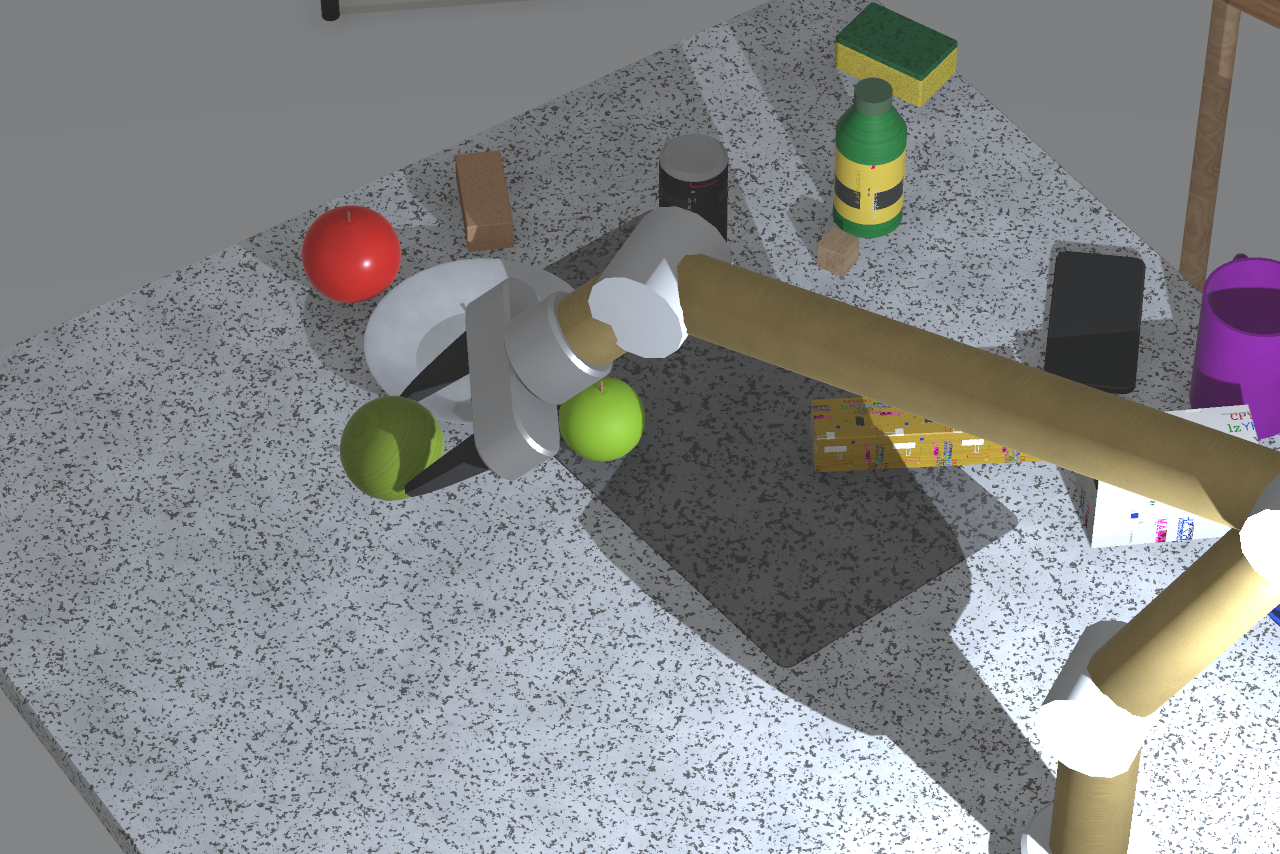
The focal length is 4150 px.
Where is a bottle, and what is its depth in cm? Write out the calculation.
Pixel: (869, 163)
Opposite edges: (835, 156), (905, 159)
Span in the image = √((905 - 835)² + (159 - 156)²) = 70 px
Actual span ≈ 5.5 cm
Depth = focal length × actual span / span in the image = 4150 × 5.5 / 70 = 326.1 cm
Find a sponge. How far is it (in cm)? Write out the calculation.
Pixel: (896, 53)
Opposite edges: (843, 29), (948, 78)
Span in the image = √((948 - 843)² + (78 - 29)²) = 116 px
Actual span ≈ 9.6 cm
Depth = focal length × actual span / span in the image = 4150 × 9.6 / 116 = 343.4 cm
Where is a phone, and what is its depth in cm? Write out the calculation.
Pixel: (1096, 320)
Opposite edges: (1049, 317), (1140, 327)
Span in the image = √((1140 - 1049)² + (327 - 317)²) = 92 px
Actual span ≈ 7.1 cm
Depth = focal length × actual span / span in the image = 4150 × 7.1 / 92 = 320.3 cm
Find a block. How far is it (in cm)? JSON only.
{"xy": [838, 252], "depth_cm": 326.4}
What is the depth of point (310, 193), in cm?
441.1
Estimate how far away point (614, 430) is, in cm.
310.0
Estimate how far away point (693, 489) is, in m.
3.12
